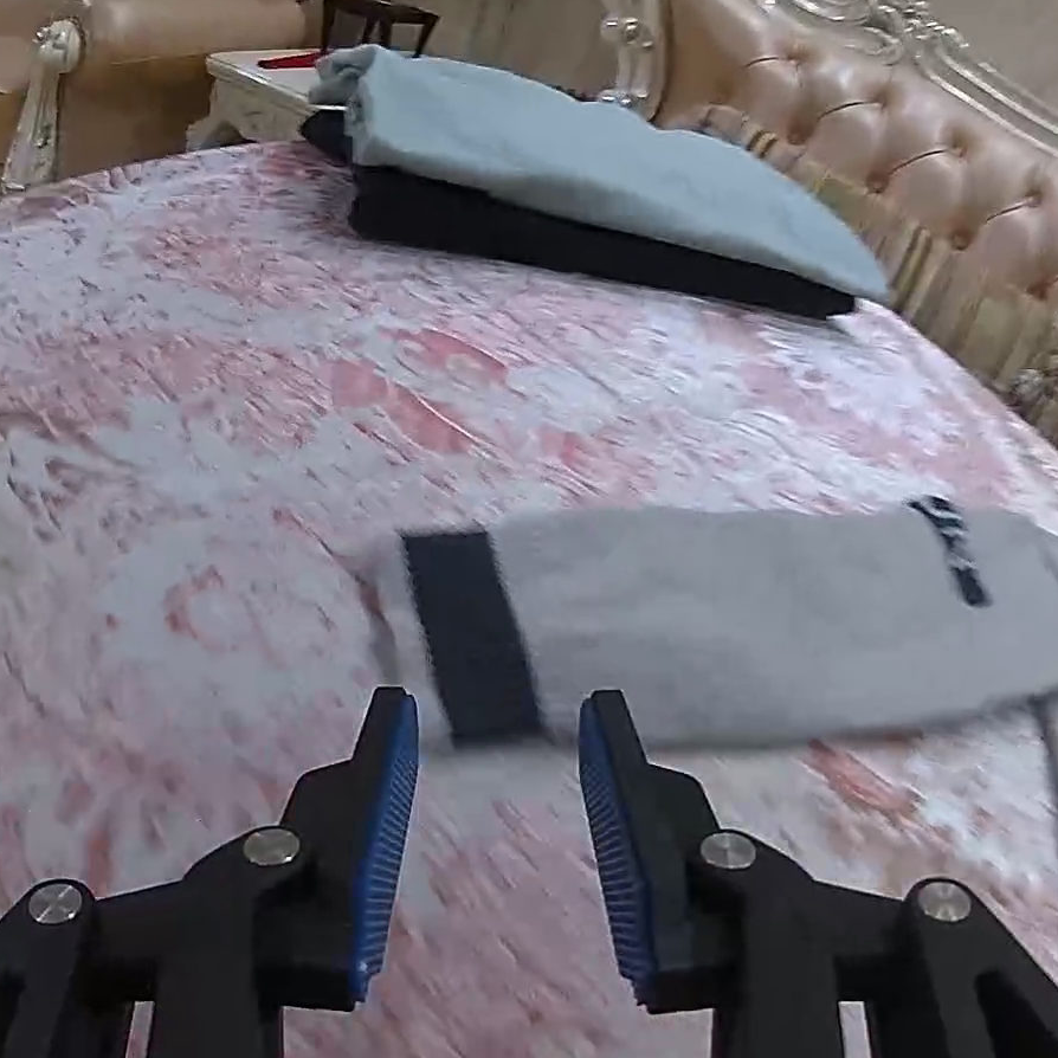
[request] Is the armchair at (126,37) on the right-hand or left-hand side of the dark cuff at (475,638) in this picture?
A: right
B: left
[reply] B
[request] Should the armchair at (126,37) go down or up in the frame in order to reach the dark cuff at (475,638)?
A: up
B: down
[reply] B
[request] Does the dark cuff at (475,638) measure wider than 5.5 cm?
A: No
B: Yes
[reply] A
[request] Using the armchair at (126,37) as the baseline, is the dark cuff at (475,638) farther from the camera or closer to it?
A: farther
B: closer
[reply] B
